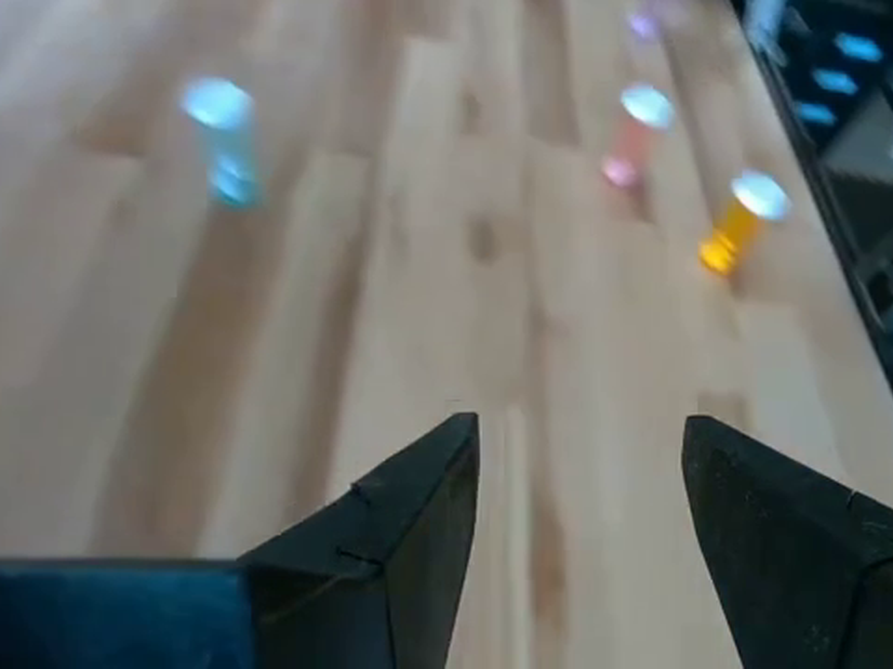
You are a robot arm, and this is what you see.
(1) Left or right: which way must the jaws travel to line up with the pale round cap at [648, 104]?
Solution: Right.
(2) Give the along-axis distance from the fingertip plane to the pale round cap at [648, 104]. Measure in centimeters.
Solution: 30.2 cm.
(3) Work out whether, in its camera frame, the gripper shifts up or down to point straight at the pale round cap at [648, 104].
Solution: Up.
